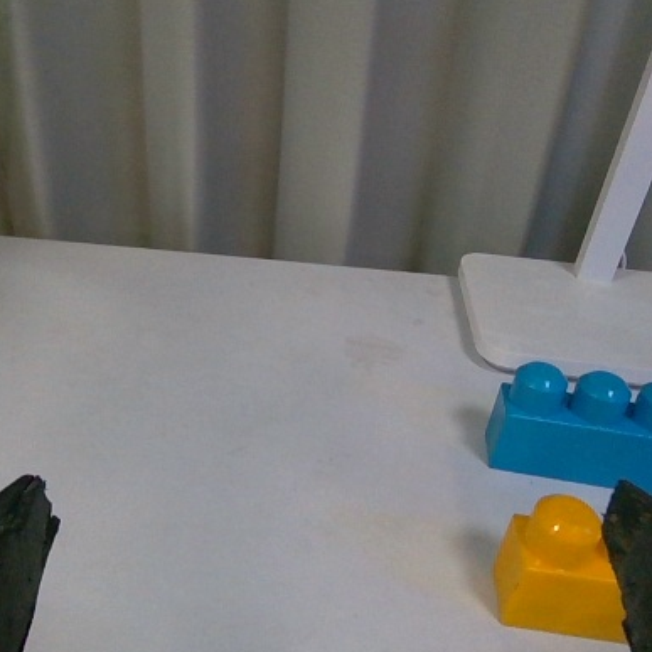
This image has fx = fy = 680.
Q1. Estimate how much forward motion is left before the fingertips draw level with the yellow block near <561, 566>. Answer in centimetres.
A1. 11.7 cm

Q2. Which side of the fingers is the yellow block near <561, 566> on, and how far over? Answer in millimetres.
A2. Right by 113 mm

